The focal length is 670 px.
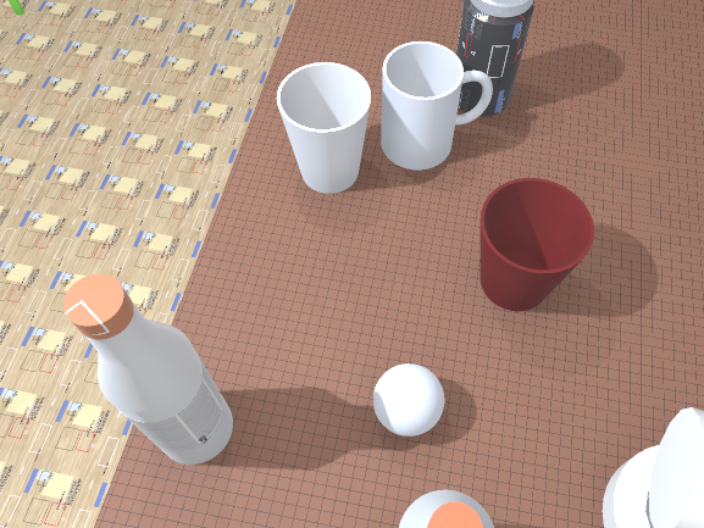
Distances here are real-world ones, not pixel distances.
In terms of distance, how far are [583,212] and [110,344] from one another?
0.371 metres

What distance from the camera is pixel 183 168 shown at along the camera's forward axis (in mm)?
1847

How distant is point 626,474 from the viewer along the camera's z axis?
0.487 m

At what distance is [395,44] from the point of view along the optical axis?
76.6 centimetres

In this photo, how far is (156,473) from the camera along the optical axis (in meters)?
0.532

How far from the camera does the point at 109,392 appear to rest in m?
0.411

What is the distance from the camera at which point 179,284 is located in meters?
1.668

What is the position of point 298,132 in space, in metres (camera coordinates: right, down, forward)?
(-0.046, -0.114, 0.577)

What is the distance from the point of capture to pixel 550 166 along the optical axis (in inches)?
26.56

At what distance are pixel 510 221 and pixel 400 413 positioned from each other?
0.203 m

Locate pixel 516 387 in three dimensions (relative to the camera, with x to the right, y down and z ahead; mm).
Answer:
(140, 105, 559)

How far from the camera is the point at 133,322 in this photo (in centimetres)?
36.6

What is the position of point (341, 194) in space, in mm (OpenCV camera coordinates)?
(-10, -69, 662)

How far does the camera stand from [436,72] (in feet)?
2.130
